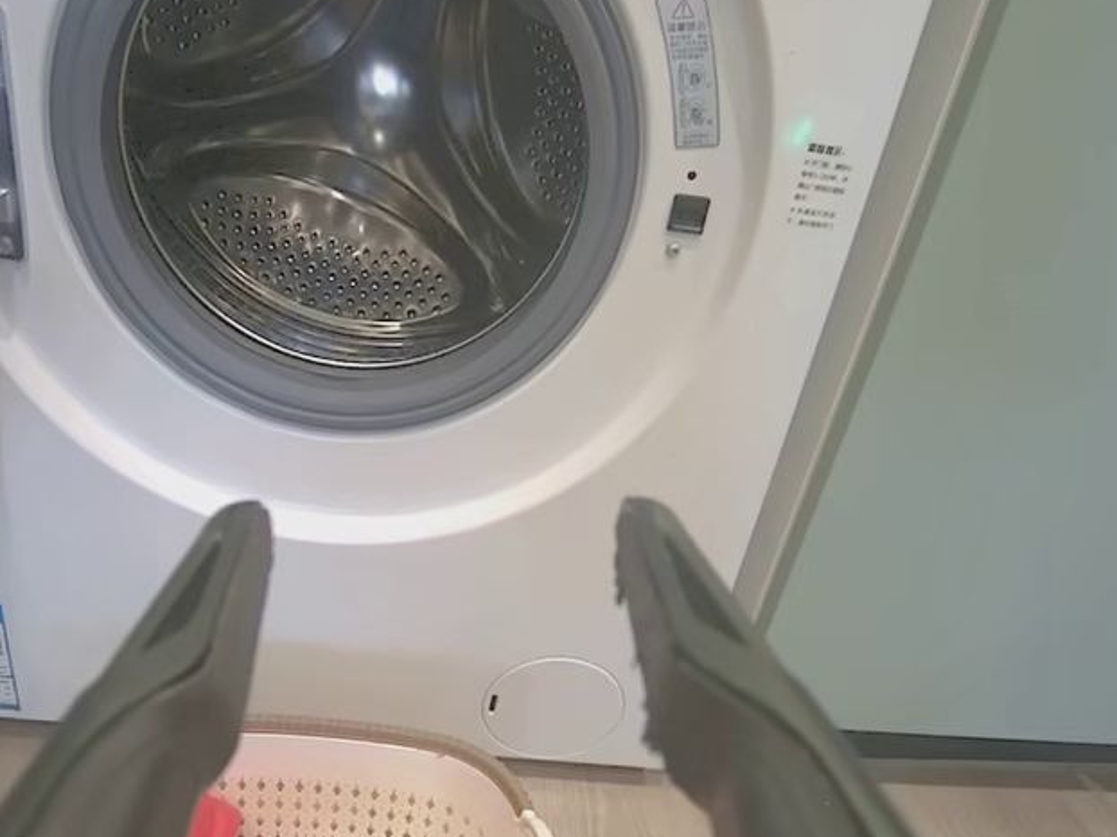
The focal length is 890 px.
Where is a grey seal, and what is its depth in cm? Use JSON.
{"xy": [347, 403], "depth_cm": 58.8}
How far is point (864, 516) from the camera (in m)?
0.624
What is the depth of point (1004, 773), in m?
0.835
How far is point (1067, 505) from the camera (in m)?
0.629
